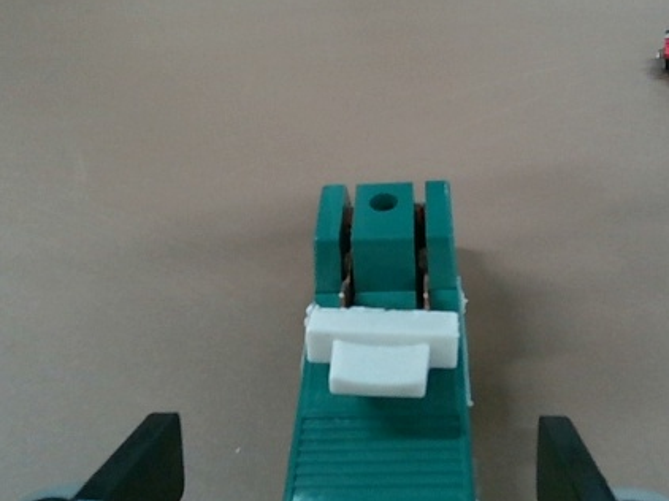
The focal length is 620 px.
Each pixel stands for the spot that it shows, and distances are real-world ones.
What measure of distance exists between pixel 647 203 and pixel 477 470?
0.14 meters

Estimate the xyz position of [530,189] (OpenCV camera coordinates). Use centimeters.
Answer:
(8.5, -2.7, 25.9)

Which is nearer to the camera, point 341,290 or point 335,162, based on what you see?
point 341,290

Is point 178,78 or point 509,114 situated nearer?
point 509,114

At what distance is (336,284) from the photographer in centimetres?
17.8

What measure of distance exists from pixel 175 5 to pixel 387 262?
38.4cm

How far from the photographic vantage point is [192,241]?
26.1 centimetres

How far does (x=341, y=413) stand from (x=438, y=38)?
0.30 metres

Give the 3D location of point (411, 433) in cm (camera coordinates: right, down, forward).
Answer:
(1.8, 4.3, 14.5)

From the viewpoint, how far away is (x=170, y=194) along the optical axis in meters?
0.29

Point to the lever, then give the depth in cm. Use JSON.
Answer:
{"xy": [381, 348], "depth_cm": 14.9}

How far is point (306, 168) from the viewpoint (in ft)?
0.96

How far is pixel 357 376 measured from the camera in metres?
0.14

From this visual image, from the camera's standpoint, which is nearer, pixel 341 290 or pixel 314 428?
pixel 314 428

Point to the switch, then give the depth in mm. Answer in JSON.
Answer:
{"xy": [384, 466], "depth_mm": 140}

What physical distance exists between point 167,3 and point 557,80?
313 mm

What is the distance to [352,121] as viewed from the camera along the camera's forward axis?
31.9 centimetres

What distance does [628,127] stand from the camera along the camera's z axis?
284 millimetres

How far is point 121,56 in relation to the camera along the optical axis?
41.4 cm
